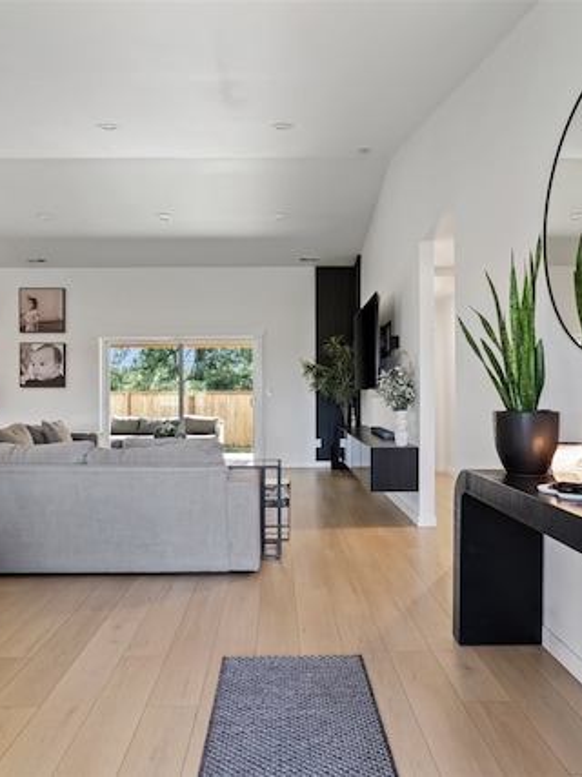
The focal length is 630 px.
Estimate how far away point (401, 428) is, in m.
5.18
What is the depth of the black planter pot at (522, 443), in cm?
243.8
